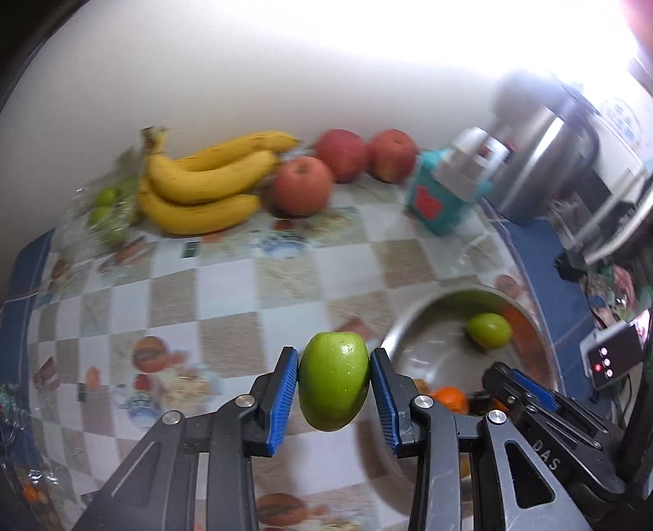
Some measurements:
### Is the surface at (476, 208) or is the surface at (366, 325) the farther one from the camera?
The surface at (476, 208).

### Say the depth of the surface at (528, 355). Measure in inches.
9.0 in.

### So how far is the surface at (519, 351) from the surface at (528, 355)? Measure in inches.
0.6 in.

